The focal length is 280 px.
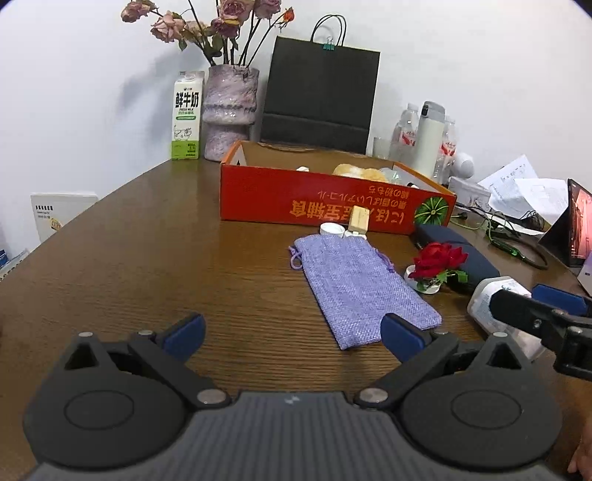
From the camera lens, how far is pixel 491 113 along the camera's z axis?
0.642 meters

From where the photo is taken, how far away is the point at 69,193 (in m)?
0.767

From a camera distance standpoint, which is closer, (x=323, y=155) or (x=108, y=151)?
(x=323, y=155)

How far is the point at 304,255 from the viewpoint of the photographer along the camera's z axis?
27.0 cm

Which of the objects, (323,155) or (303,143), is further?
(303,143)

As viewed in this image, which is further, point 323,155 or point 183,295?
point 323,155

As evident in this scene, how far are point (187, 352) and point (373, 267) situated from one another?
0.206m

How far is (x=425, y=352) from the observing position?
7.9 cm

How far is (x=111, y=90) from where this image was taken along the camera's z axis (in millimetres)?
617

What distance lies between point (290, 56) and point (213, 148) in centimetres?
28.9

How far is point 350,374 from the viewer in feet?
0.529

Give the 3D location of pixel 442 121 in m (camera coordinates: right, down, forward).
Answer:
(0.362, -0.308, 0.551)

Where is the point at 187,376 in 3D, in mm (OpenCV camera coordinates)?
(-30, 36, 66)

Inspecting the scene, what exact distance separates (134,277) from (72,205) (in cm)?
90.6

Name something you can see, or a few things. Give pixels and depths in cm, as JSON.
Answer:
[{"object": "purple cloth pouch", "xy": [355, 281], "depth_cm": 24.9}, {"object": "brown tabletop", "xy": [148, 266], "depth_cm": 23.4}]

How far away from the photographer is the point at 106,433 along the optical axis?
3.8cm

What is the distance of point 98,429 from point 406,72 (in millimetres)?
863

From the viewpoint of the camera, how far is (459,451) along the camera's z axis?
0.116ft
